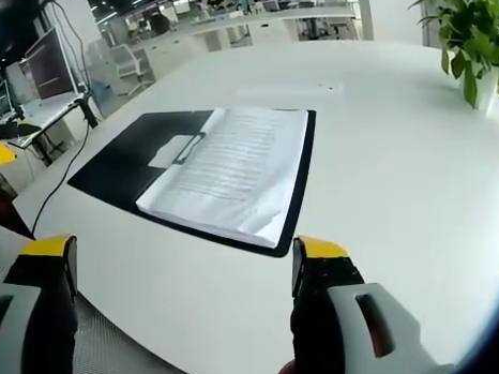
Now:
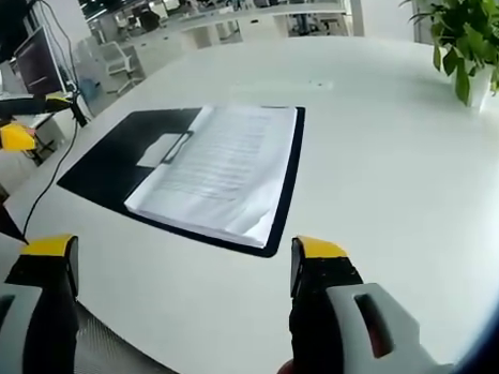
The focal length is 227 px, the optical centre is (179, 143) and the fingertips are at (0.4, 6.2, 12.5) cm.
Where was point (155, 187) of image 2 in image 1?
[167, 187]
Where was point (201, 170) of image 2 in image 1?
[213, 171]
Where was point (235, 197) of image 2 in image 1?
[247, 198]
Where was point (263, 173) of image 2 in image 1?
[274, 174]
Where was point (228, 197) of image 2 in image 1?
[240, 198]
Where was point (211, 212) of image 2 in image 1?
[223, 212]
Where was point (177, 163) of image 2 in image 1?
[188, 164]
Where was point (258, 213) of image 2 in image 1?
[270, 214]
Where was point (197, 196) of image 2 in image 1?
[209, 196]
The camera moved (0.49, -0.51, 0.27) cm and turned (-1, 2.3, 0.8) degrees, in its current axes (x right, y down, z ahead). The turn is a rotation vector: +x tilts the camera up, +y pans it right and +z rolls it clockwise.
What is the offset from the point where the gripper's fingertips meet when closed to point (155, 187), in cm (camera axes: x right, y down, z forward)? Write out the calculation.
Match in image 1: (167, 187)
Lens distortion: small
With the camera's turn undone = (167, 187) rotated by (1, -2.3, -0.8) degrees = (158, 183)
Shift in y = 183 - 187 = -4 px, too small to triangulate
Depth by eye ≈ 35.2 cm
Right of the camera = (x - centre x) · depth / focal length = (155 - 179) · 35.2 / 227 = -3.7 cm
Down from the camera = (y - centre y) · depth / focal length = (187 - 143) · 35.2 / 227 = 6.8 cm
From the fingertips = (right, down, depth) - fingertips = (-3.7, 6.8, 35.2) - (0.4, 6.2, 12.5) = (-4.1, 0.6, 22.7) cm
Would the fingertips close on that exact spot? no
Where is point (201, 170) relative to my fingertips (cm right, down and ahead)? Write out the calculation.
Match in image 1: (213, 171)
Lens distortion: small
With the camera's turn undone = (213, 171) rotated by (1, -2.3, -0.8) degrees = (204, 166)
Shift in y = 166 - 170 = -4 px, too small to triangulate
Depth by eye ≈ 34.7 cm
Right of the camera ≈ 3.4 cm
Down from the camera ≈ 4.3 cm
From the fingertips = (right, down, depth) - fingertips = (3.4, 4.3, 34.7) - (0.4, 6.2, 12.5) = (3.0, -1.9, 22.2) cm
Would the fingertips close on that exact spot? no
